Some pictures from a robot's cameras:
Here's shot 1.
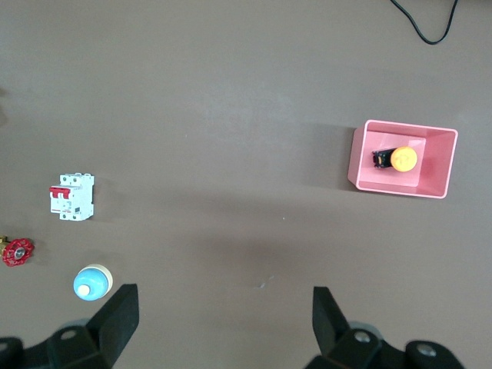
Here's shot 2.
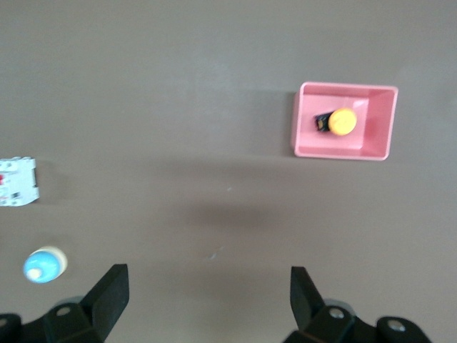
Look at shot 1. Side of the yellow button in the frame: right.
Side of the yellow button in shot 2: right.
